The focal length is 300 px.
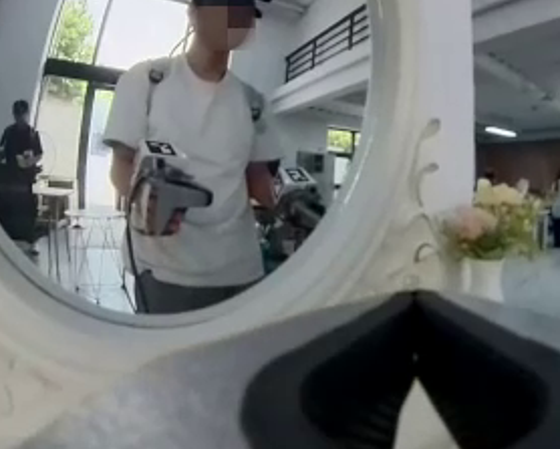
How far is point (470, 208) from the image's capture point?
0.44 metres

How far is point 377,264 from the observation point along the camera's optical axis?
40.5cm

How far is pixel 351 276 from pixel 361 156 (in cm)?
15.2

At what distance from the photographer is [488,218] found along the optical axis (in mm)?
431

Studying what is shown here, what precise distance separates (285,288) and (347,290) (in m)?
0.08

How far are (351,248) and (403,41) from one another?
0.990 ft

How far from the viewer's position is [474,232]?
0.43 meters

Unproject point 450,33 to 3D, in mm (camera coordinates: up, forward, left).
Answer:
(369, 445, -311)

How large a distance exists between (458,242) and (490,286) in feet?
0.40

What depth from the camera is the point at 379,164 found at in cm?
36.7

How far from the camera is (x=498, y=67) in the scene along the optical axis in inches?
122.38

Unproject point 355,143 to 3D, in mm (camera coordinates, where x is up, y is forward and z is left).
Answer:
(102, 374, -93)

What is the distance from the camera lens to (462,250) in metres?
0.45

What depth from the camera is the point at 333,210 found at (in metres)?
0.38

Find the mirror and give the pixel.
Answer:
(182,75)
